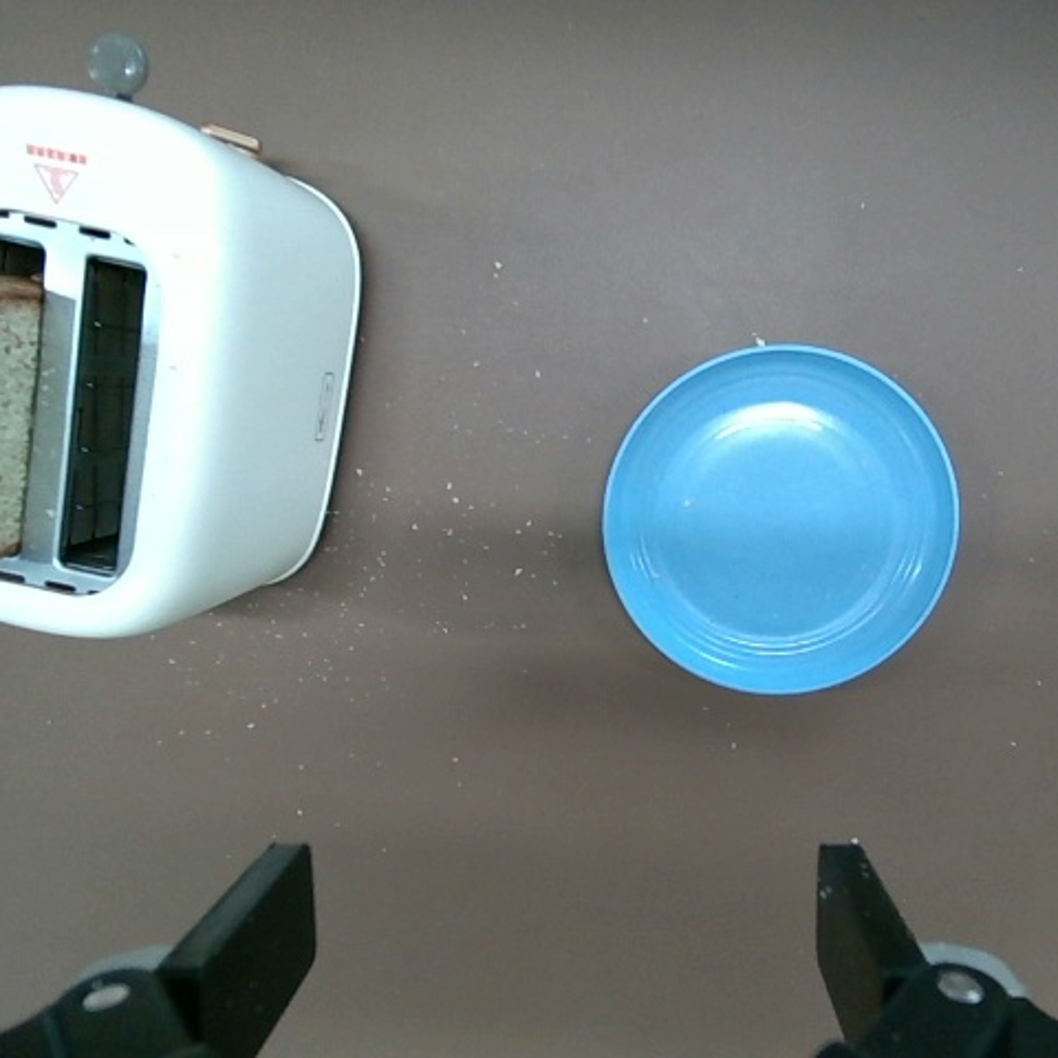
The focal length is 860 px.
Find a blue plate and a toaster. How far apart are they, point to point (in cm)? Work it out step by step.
Blue plate: pixel (783, 490), depth ≈ 49.4 cm
Toaster: pixel (201, 274), depth ≈ 33.4 cm
Offset across the image ≈ 27.0 cm
Depth offset = 49.4 − 33.4 = 16.0 cm
Straight-line distance = √(offset across the image² + depth offset²) = √(27.0² + 16.0²) = 31.4 cm
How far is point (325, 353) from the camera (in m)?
0.45
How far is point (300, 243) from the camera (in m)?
0.40
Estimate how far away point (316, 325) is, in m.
0.43
